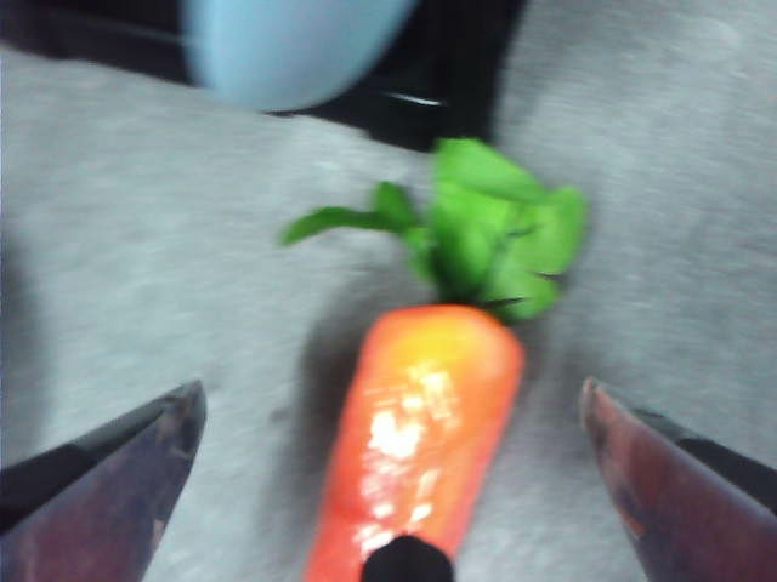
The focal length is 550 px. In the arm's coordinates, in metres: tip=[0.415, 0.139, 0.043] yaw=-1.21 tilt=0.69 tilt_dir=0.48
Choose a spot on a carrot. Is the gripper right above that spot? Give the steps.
Carrot: at (420, 411)
Where the gripper would land: (397, 394)
Offset right in the image: about 0.006 m
Offset up in the image: about -0.004 m
Image right, in the arm's axes = (cos(yaw), sin(yaw)) = (cos(-1.21), sin(-1.21)) = (0.353, -0.936)
Image up, in the arm's axes = (-sin(yaw), cos(yaw)) = (0.936, 0.353)
Move = offset right * image right + offset up * image up = 0.006 * (0.353, -0.936) + (-0.004) * (0.936, 0.353) = (-0.002, -0.007) m
Target = tip + move = (0.415, 0.139) + (-0.002, -0.007) = (0.413, 0.132) m
Distance to move = sqrt((-0.002)^2 + (-0.007)^2) = 0.007 m
Lined up (within 0.02 m)? 0.007 < 0.02, so yes
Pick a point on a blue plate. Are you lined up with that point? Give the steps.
Blue plate: at (293, 43)
Where the gripper would land: (397, 394)
Offset right in the image: about -0.015 m
Offset up in the image: about 0.056 m
Image right, in the arm's axes = (cos(yaw), sin(yaw)) = (cos(-1.21), sin(-1.21)) = (0.353, -0.936)
Image up, in the arm's axes = (-sin(yaw), cos(yaw)) = (0.936, 0.353)
Move = offset right * image right + offset up * image up = -0.015 * (0.353, -0.936) + 0.056 * (0.936, 0.353) = (0.047, 0.034) m
Target = tip + move = (0.415, 0.139) + (0.047, 0.034) = (0.462, 0.173) m
Distance to move = sqrt(0.047^2 + 0.034^2) = 0.058 m
Lined up (within 0.02 m)? 0.058 >= 0.02, so no
